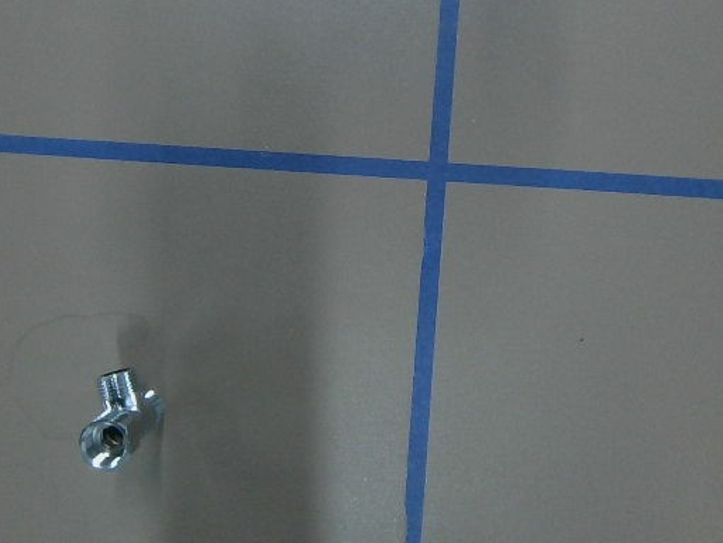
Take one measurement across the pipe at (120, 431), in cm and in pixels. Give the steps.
Actual size ≈ 4.4 cm
Edges: (107, 471), (137, 381)
Apparent size = sqrt((137 - 107)^2 + (471 - 381)^2) = 95 px
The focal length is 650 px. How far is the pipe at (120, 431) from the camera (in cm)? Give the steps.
Distance = focal length * actual size / apparent size = 650 * 4.4 / 95 = 30.1 cm
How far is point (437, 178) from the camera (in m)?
0.350
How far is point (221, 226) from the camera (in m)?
0.358
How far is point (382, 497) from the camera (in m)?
0.352
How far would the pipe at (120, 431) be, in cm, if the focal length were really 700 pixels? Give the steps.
Distance = focal length * actual size / apparent size = 700 * 4.4 / 95 = 32.4 cm
